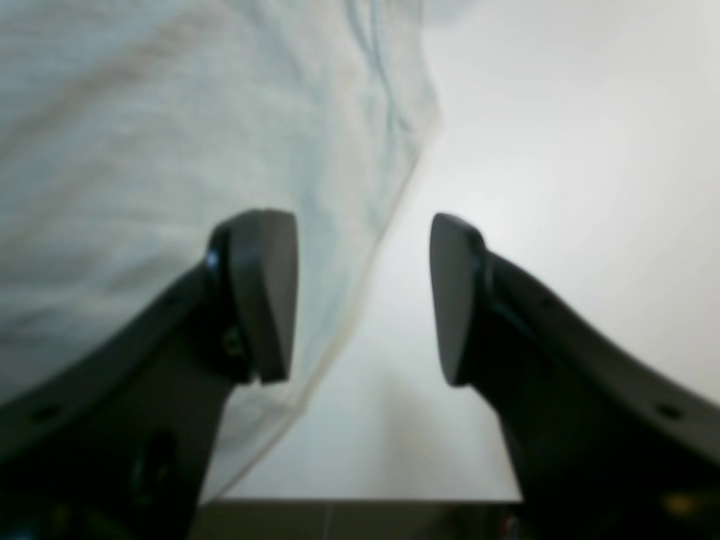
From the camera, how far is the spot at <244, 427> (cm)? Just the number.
19.6
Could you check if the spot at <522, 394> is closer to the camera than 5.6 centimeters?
No
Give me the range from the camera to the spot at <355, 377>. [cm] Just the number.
21.4
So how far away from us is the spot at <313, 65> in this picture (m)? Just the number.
0.207
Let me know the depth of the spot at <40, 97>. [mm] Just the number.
171
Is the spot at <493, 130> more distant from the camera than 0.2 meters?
Yes
